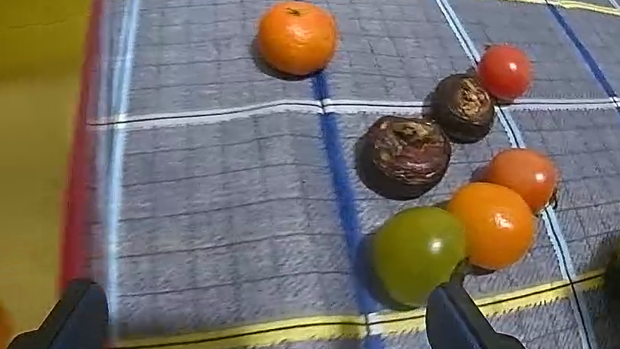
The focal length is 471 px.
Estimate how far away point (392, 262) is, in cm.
16.1
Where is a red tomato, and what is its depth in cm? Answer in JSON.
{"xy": [505, 71], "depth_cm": 22.8}
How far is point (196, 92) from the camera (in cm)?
23.8
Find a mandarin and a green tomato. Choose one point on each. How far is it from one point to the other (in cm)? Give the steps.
Mandarin: at (296, 37), depth ≈ 22.6 cm
Green tomato: at (417, 256), depth ≈ 15.6 cm
Gap in the image plane ≈ 10.0 cm
Depth gap = 22.6 - 15.6 = 7.0 cm
Total distance = √(gap in the image plane² + depth gap²) = √(10.0² + 7.0²) = 12.2 cm
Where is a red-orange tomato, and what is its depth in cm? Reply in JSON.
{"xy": [524, 176], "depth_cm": 18.3}
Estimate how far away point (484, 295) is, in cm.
17.8
